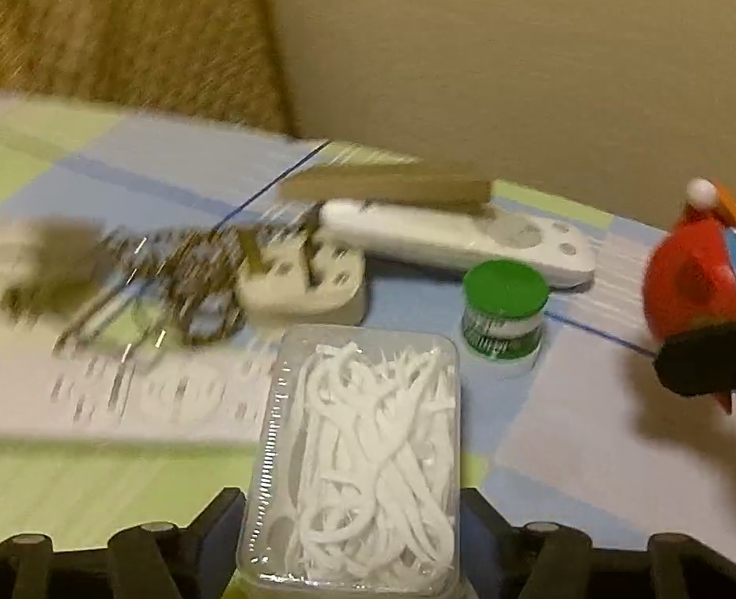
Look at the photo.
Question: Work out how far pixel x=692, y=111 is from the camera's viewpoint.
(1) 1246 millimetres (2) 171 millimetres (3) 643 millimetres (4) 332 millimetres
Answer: 3

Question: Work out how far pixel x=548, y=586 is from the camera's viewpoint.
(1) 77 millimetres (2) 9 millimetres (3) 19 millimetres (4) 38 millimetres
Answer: 1

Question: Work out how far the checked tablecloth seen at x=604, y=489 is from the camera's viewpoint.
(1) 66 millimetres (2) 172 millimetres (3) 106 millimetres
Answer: 2

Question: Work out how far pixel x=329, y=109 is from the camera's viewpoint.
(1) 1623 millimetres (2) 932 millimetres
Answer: 2

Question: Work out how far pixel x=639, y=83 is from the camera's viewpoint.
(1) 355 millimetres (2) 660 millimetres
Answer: 2

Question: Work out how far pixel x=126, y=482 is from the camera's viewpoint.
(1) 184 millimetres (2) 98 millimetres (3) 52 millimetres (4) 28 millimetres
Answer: 1

